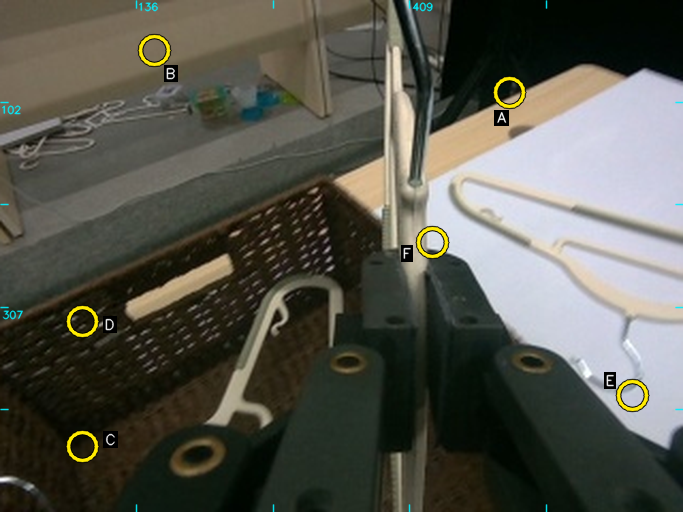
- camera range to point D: 314 mm.
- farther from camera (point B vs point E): Point B.
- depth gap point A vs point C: 1199 mm.
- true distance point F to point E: 221 mm.
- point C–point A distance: 1586 mm.
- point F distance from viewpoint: 468 mm.
